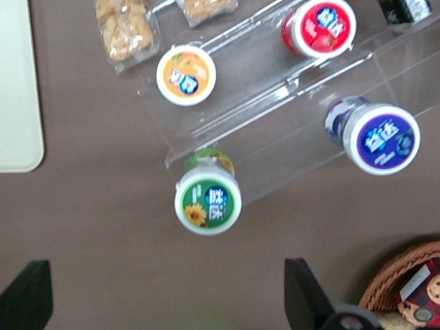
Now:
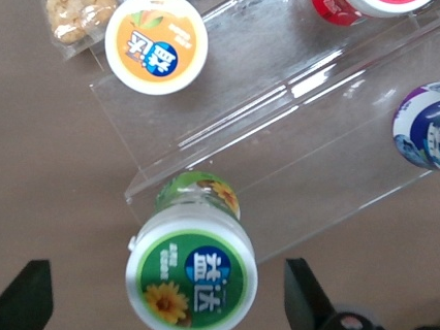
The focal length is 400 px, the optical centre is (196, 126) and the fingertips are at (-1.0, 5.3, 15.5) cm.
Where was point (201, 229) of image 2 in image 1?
[213, 177]
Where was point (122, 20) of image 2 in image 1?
[167, 62]
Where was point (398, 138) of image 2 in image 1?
[327, 129]
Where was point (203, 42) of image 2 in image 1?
[213, 74]
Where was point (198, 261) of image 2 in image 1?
[211, 193]
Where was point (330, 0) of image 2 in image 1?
[291, 42]
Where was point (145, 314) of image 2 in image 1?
[184, 220]
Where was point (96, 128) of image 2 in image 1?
[136, 118]
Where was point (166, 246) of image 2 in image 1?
[195, 186]
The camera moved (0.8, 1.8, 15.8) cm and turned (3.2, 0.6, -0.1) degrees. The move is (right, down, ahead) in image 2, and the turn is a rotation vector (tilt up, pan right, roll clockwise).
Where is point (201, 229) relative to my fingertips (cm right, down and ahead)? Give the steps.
In image 1: (213, 177)
Lens distortion: small
With the camera's turn undone = (213, 177) rotated by (-3.2, -0.6, 0.1) degrees = (209, 200)
Parallax in y = 200 - 229 = -29 px
Pixels from centre = 200 - 126 = 74 px
Depth = (focal length * move down - pixels from centre * move ahead) / parallax = (400 * 1.8 - 74 * 15.8) / (-29) = (720 - 1169.2) / (-29) = -449.2 / (-29) = 15.5 cm
Right of the camera = (x - centre x) * depth / focal length = (201 - 196) * 15.5 / 400 = 0.2 cm
Down from the camera = (y - centre y) * depth / focal length = (229 - 126) * 15.5 / 400 = 4.0 cm
Offset = (right, down, depth) - fingertips = (0.2, 4.0, 15.5) - (-1.0, 5.3, 15.5) = (1.2, -1.3, 0.0) cm
Between the fingers? maybe
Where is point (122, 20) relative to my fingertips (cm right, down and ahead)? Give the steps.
In image 1: (167, 62)
Lens distortion: small
With the camera's turn undone = (167, 62) rotated by (-3.2, -0.6, 0.1) degrees = (163, 85)
Parallax in y = 85 - 20 = 65 px
Pixels from centre = 85 - 126 = -41 px
Depth = (focal length * move down - pixels from centre * move ahead) / parallax = (400 * 1.8 - (-41) * 15.8) / 65 = (720 - (-647.8)) / 65 = 1367.8 / 65 = 21.0 cm
Right of the camera = (x - centre x) * depth / focal length = (122 - 196) * 21.0 / 400 = -3.9 cm
Down from the camera = (y - centre y) * depth / focal length = (20 - 126) * 21.0 / 400 = -5.6 cm
Offset = (right, down, depth) - fingertips = (-3.9, -5.6, 21.0) - (-1.0, 5.3, 15.5) = (-2.9, -10.9, 5.5) cm
Between the fingers? no
